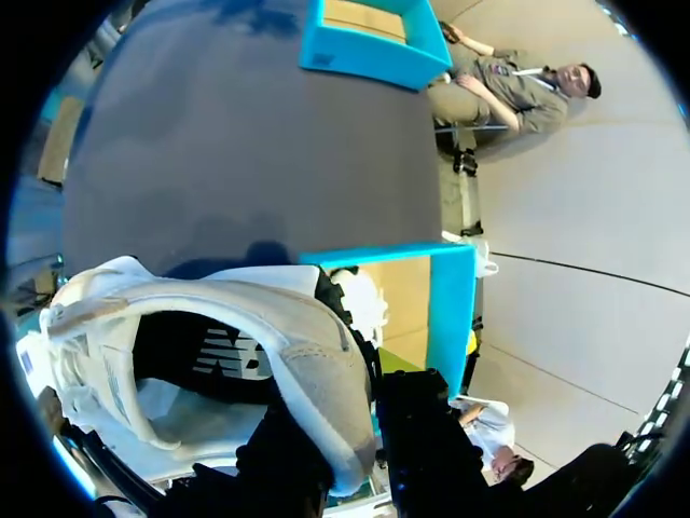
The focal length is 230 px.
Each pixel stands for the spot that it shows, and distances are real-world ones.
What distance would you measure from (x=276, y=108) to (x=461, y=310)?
1.824ft

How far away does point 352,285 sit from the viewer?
37.9cm

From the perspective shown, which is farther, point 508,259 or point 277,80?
point 508,259

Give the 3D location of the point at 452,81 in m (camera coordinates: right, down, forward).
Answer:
(0.452, -0.908, 0.778)

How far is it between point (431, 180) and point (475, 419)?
4.771ft

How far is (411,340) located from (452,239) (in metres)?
1.202

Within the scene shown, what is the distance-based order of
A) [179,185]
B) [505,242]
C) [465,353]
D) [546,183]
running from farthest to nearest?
[505,242]
[546,183]
[465,353]
[179,185]

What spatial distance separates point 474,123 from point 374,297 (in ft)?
4.126

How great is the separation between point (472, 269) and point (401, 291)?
0.168 meters

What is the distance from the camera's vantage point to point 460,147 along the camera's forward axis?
1429 millimetres

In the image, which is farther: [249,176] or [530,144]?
[530,144]

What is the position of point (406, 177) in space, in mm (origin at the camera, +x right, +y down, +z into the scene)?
(104, -196, 474)

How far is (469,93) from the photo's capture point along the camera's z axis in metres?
0.761

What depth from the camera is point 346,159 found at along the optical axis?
41.5 cm

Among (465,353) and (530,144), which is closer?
(465,353)

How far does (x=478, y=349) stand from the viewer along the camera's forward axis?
181.1 centimetres

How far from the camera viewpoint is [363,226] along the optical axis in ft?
1.479

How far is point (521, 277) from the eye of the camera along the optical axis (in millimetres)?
1285

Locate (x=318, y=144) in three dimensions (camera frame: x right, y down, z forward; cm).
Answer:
(-8.1, -23.3, 38.8)

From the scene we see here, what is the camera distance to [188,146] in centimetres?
28.6

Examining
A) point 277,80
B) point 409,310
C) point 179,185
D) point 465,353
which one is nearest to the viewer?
point 179,185

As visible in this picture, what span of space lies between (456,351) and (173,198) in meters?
0.663

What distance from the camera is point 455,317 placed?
0.460 meters
